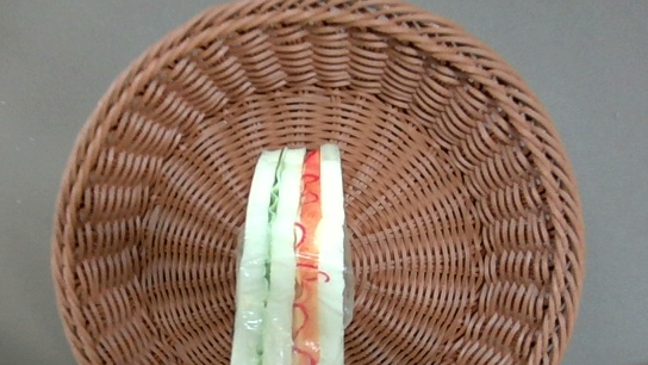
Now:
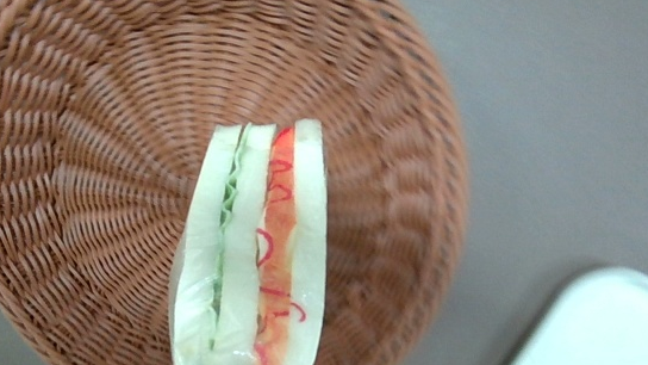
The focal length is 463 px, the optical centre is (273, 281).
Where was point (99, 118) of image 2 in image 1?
[205, 168]
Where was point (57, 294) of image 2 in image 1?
[129, 339]
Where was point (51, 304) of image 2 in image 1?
[123, 350]
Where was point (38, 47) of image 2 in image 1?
[168, 97]
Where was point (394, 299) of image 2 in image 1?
out of view
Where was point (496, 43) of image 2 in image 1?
[599, 151]
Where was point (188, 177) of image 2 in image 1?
hidden
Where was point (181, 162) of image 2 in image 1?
hidden
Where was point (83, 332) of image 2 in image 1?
out of view
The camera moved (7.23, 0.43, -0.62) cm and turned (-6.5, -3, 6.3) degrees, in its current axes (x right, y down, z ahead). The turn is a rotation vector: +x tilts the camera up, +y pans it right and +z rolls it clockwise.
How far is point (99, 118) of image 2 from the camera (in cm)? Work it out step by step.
Match in image 1: (205, 168)
Lens distortion: small
Without the rotation = (205, 168) rotated by (6.5, 3, -6.3) degrees = (212, 119)
Parallax in x = 212 - 99 = 113 px
Pixels from centre = 212 - 273 = -61 px
Depth = (focal length · move right - pixels from centre · move ahead) / parallax = (463 · 7.23 - (-61) · (-0.62)) / 113 = (3347.49 - 37.82) / 113 = 3309.67 / 113 = 29.3 cm
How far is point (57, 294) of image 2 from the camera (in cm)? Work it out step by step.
Match in image 1: (129, 339)
Lens distortion: small
Without the rotation = (129, 339) rotated by (6.5, 3, -6.3) degrees = (161, 300)
Parallax in x = 161 - 57 = 104 px
Pixels from centre = 161 - 273 = -112 px
Depth = (focal length · move right - pixels from centre · move ahead) / parallax = (463 · 7.23 - (-112) · (-0.62)) / 104 = (3347.49 - 69.44) / 104 = 3278.05 / 104 = 31.5 cm
